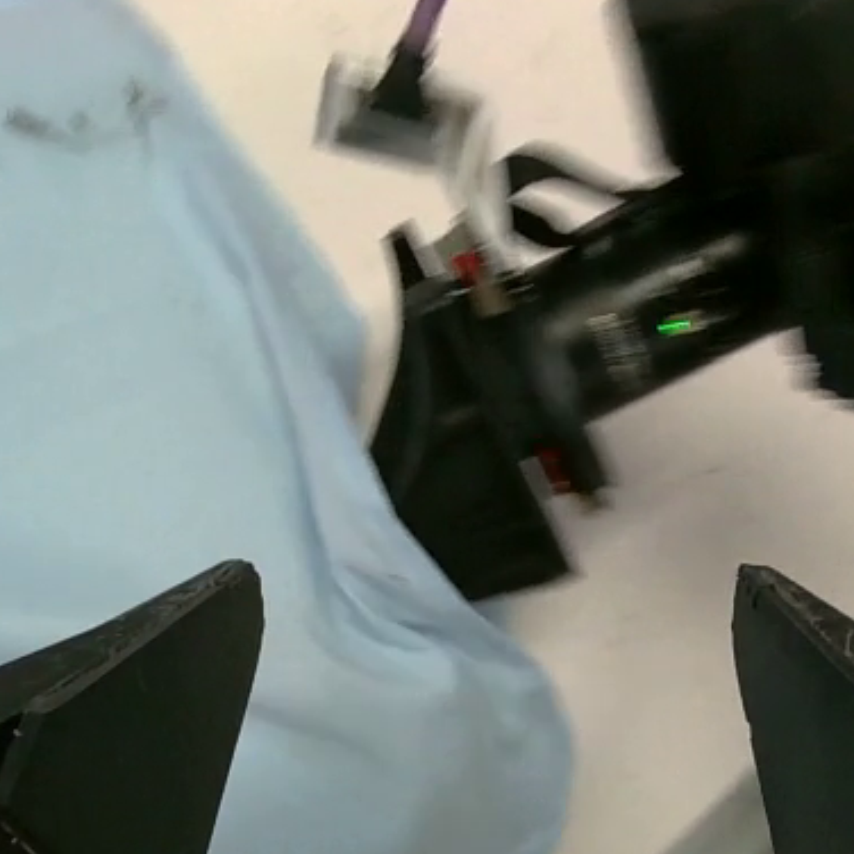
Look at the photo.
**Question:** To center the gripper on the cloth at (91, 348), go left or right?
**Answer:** Left for the cloth at (91, 348).

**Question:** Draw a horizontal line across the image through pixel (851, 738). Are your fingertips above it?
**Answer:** Yes.

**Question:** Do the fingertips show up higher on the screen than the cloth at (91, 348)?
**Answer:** No.

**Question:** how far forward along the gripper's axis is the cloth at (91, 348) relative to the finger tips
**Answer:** Around 20.4 centimeters to go.

